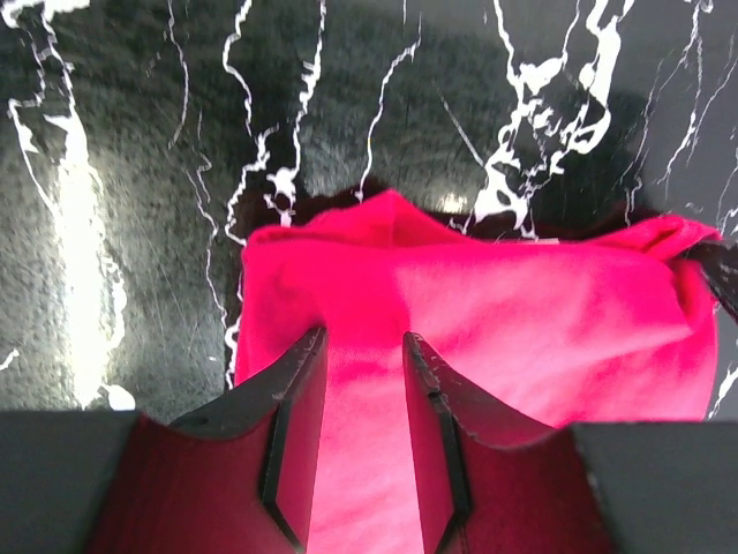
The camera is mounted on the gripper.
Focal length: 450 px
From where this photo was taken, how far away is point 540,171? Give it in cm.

About 19.4 cm from the camera.

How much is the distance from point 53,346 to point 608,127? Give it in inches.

Estimated: 9.4 in.

